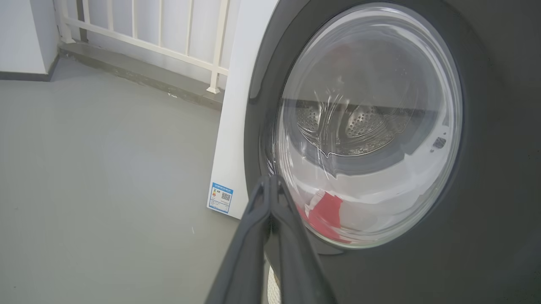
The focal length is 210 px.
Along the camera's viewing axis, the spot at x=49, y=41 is 1.158 m out.
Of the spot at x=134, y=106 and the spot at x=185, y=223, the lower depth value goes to the spot at x=185, y=223.
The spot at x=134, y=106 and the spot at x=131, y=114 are 0.107 m apart.
